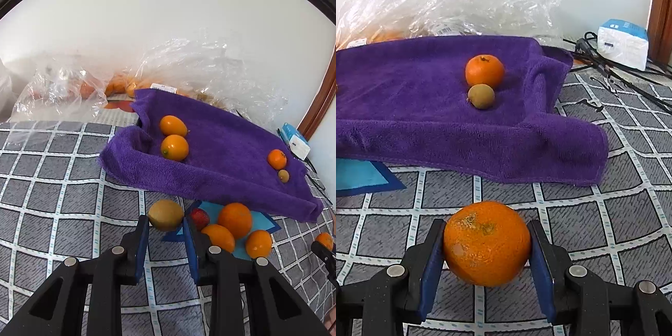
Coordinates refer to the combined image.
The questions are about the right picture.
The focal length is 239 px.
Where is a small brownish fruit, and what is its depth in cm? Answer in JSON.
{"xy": [482, 95], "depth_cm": 21.3}
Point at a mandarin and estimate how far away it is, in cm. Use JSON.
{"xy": [485, 70], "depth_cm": 22.6}
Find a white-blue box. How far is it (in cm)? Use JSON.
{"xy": [623, 43], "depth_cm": 29.7}
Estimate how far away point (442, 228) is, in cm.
10.6
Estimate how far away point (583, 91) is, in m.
0.24
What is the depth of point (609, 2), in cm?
37.4
